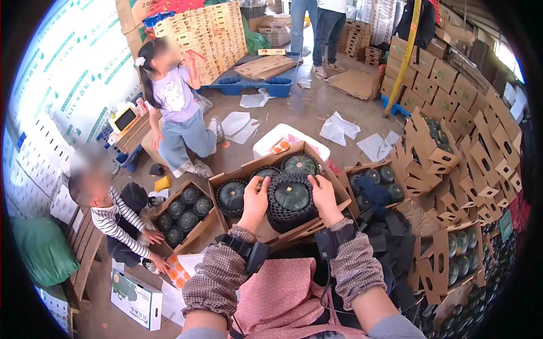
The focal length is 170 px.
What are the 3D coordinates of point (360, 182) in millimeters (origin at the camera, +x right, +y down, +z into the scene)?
(437, 104, 754)

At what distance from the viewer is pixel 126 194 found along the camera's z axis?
24.79 inches

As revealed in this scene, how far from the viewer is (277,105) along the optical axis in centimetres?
144.7

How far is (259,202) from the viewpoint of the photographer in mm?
383

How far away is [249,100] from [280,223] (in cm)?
127.5

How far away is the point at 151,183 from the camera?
1.028 metres

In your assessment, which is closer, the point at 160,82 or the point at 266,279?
the point at 266,279

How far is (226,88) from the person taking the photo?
1414 millimetres

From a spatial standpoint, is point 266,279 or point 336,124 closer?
point 266,279

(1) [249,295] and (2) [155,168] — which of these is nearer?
(1) [249,295]

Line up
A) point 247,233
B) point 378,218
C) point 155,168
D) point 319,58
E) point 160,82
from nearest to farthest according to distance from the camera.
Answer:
point 247,233, point 378,218, point 160,82, point 155,168, point 319,58

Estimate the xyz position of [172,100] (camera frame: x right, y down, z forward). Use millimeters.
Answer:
(-536, -331, 810)

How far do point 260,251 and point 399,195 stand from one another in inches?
30.52

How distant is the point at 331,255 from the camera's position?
313 mm

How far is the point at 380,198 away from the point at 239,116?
3.585ft

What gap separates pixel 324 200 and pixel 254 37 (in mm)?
2446

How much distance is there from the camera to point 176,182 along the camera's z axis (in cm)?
98.1

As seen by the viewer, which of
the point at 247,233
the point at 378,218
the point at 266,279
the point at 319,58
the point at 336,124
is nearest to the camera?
the point at 247,233

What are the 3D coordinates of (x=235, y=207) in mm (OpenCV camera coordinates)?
(-98, 133, 480)

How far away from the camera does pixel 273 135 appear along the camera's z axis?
1.050m

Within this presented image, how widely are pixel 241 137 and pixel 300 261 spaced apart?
94.8cm

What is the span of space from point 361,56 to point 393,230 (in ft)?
9.267

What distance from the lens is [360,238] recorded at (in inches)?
12.50
